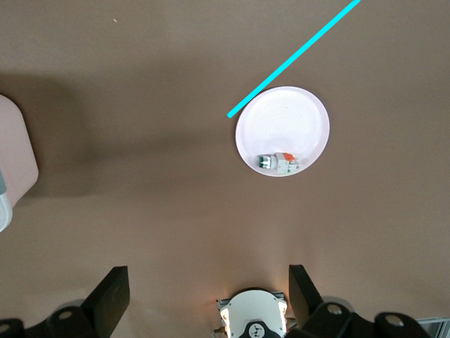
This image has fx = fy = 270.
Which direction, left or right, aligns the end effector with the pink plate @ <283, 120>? right
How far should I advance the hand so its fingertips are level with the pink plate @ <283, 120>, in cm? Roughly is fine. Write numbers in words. thirty-nine centimetres
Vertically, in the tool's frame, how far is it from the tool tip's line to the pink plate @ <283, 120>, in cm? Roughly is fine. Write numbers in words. up eleven centimetres
